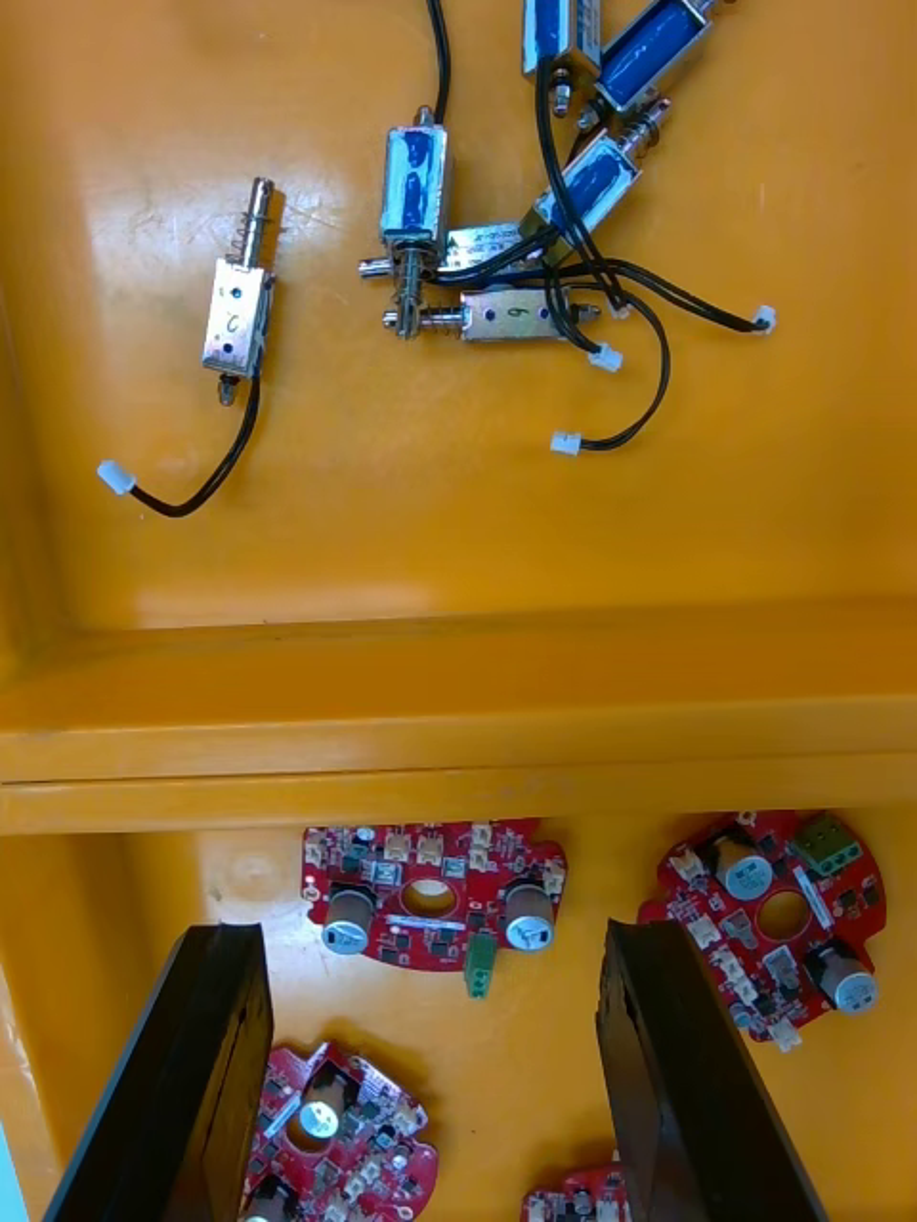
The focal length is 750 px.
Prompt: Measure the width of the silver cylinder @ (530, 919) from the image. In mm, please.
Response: approx. 15 millimeters

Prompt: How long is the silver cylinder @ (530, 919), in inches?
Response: approx. 0.8 inches

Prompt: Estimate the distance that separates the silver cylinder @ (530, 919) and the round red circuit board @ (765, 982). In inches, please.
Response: approx. 3.7 inches

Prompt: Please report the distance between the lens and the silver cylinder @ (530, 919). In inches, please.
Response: approx. 9.6 inches

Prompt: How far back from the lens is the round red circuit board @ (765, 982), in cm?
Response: approx. 26.5 centimeters

